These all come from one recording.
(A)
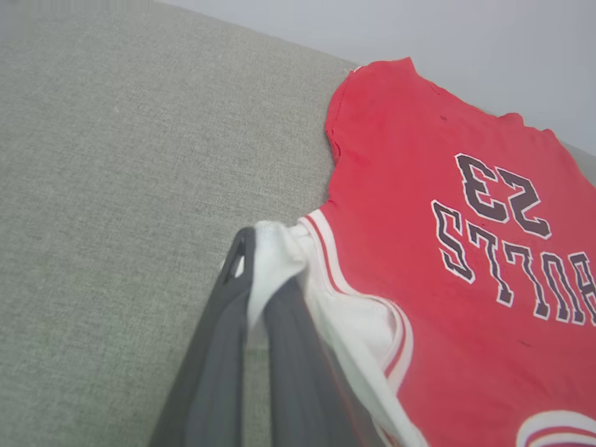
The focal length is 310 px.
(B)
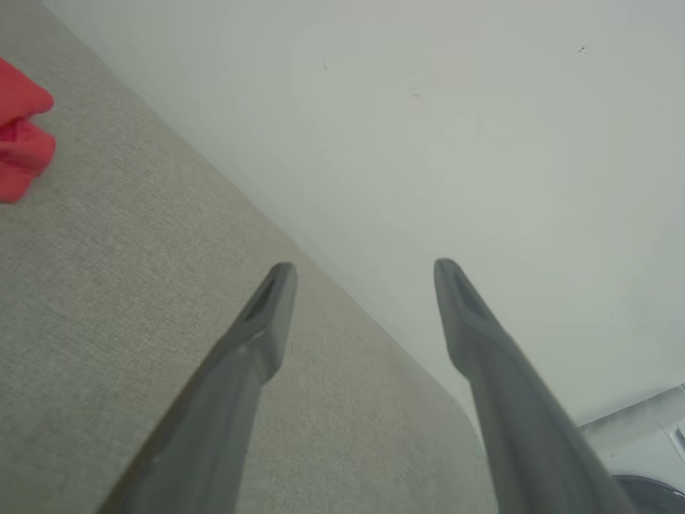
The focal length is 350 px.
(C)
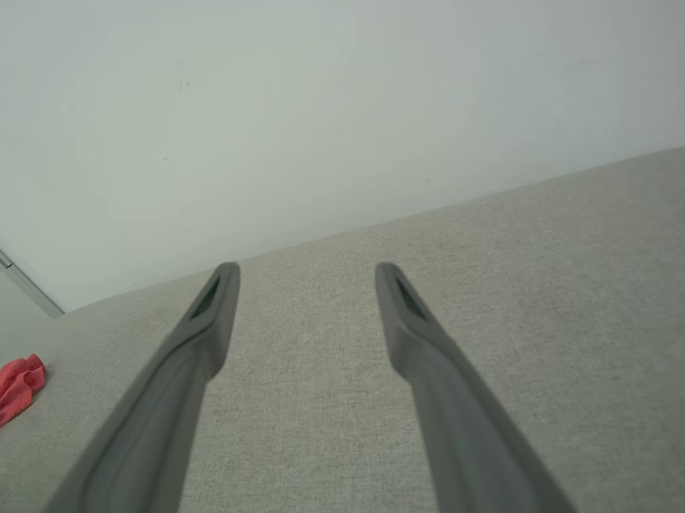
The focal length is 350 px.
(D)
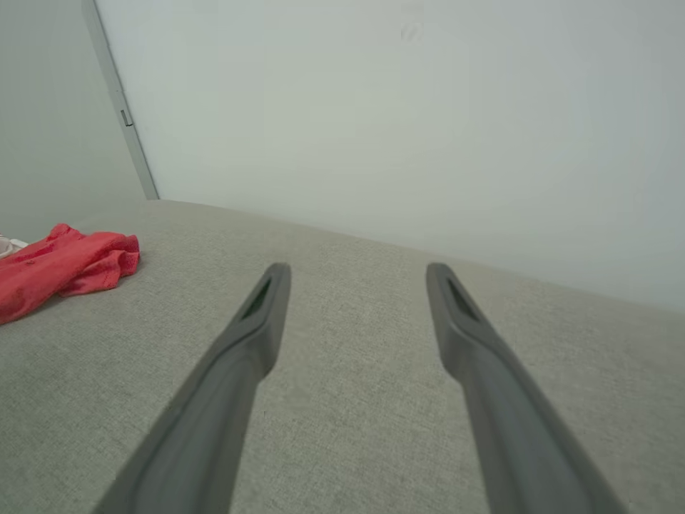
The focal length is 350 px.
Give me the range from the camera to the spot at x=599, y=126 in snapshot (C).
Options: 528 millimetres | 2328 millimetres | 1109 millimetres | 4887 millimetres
528 millimetres
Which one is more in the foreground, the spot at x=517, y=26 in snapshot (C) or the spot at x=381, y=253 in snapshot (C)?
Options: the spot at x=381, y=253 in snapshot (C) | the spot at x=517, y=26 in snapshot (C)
the spot at x=381, y=253 in snapshot (C)
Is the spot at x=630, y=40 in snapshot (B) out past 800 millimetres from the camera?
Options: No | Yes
No
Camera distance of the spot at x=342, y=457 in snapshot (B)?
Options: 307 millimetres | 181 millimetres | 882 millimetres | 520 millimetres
307 millimetres
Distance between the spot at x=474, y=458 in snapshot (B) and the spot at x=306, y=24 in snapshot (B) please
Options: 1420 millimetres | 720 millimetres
720 millimetres
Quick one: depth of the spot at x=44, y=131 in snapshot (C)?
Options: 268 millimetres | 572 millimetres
572 millimetres
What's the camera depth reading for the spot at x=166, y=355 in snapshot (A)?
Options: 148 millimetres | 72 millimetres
148 millimetres
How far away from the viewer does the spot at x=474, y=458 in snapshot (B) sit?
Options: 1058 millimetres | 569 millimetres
569 millimetres
